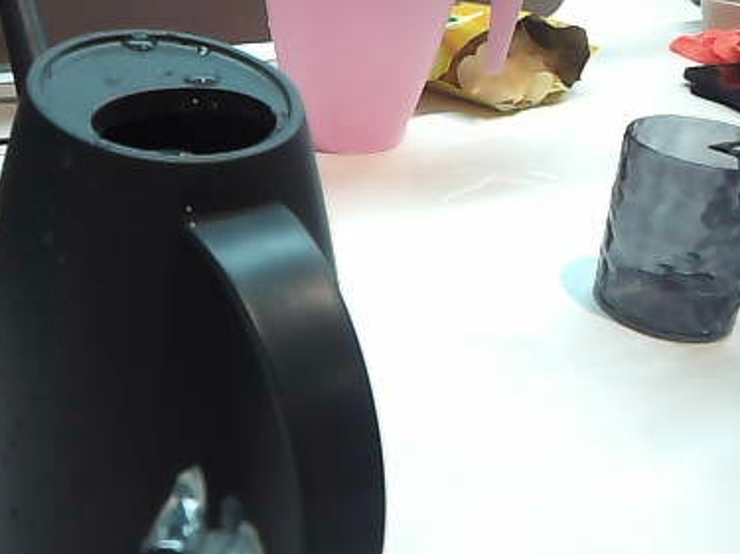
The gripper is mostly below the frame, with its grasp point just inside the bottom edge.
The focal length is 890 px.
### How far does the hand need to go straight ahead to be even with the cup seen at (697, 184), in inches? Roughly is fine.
About 12 in.

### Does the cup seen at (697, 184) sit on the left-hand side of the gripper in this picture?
No.

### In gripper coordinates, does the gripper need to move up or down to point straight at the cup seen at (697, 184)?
Down.

